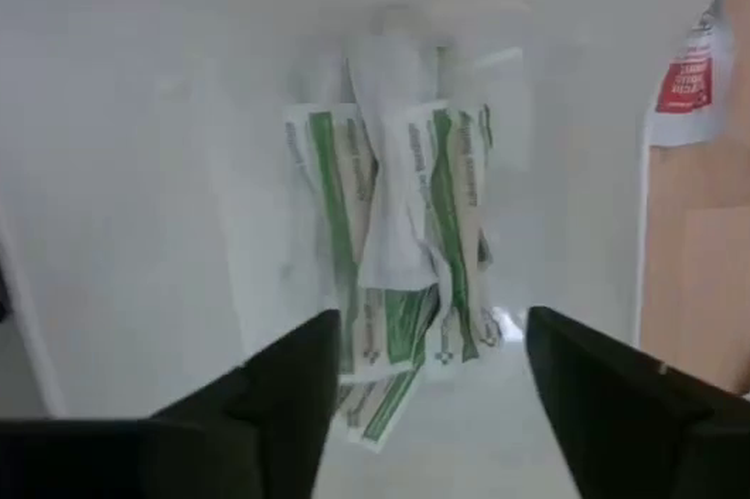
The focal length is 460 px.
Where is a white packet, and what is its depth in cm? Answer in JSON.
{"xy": [689, 112], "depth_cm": 14.3}
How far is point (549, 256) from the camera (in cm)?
16.0
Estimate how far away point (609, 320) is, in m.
0.163
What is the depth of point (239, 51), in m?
0.155
